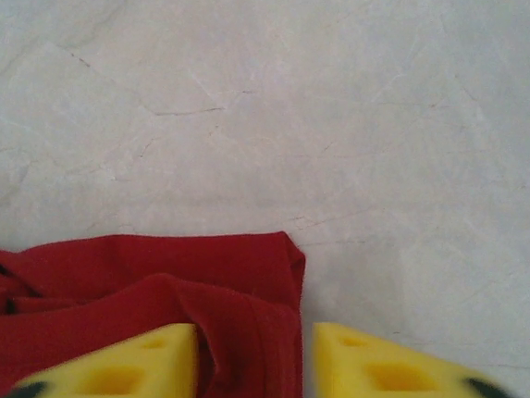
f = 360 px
From where this photo was taken, how far away is the red cloth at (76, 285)? Use centimeters. Digits only.
Answer:
15.2
Quick one: lateral offset from the jaws to the red cloth? Use centimeters.
Answer:
left by 7.3
